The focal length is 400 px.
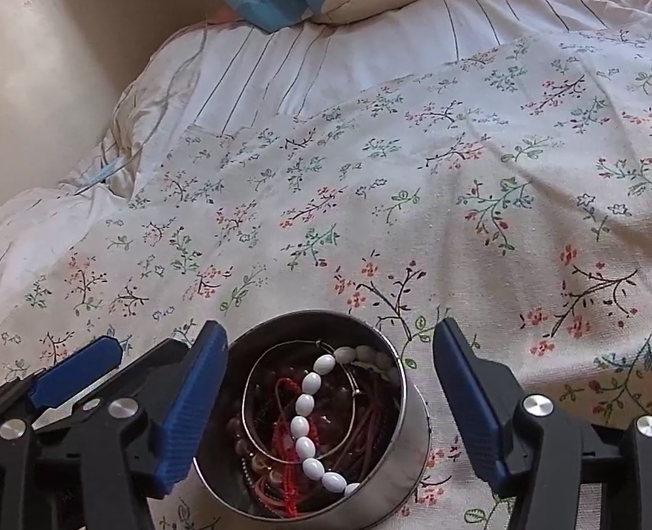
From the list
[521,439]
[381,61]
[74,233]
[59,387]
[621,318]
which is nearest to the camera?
[521,439]

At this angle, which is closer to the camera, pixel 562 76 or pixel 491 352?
pixel 491 352

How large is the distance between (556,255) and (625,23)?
340 mm

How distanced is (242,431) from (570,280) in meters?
0.17

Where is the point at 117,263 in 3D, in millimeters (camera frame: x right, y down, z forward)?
(-246, 2, 432)

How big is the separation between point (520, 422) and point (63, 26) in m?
1.09

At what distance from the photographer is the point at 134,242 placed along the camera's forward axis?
0.46m

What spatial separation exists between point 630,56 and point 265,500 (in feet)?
1.30

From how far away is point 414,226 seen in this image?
239 millimetres

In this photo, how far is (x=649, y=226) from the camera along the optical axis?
0.14 m

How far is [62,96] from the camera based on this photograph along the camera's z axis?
712 millimetres

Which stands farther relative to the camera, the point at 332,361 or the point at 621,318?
the point at 332,361

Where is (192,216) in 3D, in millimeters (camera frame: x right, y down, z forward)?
(-140, -49, 407)

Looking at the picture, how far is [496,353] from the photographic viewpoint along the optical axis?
171 mm

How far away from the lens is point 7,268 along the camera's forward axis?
0.39 meters

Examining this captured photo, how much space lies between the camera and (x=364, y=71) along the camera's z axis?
52.5 cm

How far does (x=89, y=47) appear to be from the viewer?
0.75 metres
